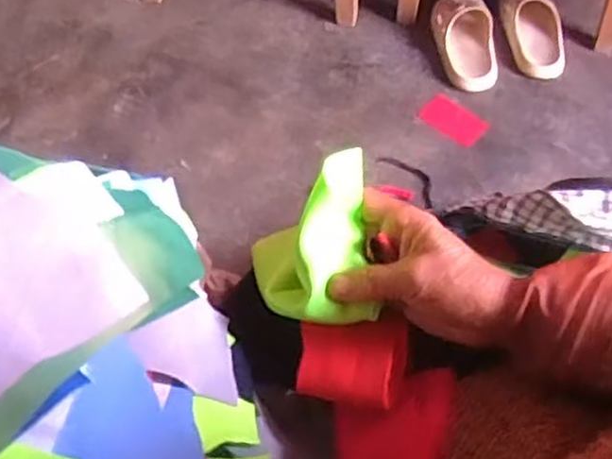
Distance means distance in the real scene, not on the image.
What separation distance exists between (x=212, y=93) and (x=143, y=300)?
2.638ft

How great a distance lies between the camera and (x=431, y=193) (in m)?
1.07

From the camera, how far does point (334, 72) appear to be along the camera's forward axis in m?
1.20

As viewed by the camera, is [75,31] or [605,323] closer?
[605,323]

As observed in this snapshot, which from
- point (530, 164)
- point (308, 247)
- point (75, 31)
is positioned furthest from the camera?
point (75, 31)

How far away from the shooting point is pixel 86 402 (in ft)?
1.17

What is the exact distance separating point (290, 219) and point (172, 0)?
51.0 cm

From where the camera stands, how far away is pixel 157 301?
1.371 ft

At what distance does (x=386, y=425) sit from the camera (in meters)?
0.46

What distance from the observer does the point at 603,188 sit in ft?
2.71

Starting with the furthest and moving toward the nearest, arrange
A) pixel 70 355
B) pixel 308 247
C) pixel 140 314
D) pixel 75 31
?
1. pixel 75 31
2. pixel 308 247
3. pixel 140 314
4. pixel 70 355

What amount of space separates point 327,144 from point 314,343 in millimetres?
663

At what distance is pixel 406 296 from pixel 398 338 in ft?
0.13

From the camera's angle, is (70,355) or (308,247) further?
(308,247)

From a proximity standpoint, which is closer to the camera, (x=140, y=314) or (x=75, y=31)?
(x=140, y=314)

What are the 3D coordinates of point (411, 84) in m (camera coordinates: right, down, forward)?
(0.170, -0.234, 1.170)

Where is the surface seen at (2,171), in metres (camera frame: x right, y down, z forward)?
(-0.156, -0.031, 0.400)

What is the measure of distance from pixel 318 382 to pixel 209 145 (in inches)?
27.21

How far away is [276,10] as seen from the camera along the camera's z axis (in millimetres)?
1276

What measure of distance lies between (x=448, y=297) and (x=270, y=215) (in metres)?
0.63

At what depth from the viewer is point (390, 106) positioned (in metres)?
1.15

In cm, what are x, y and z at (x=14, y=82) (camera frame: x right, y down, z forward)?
(-45.3, -23.2, 120.3)

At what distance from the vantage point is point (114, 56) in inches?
48.41
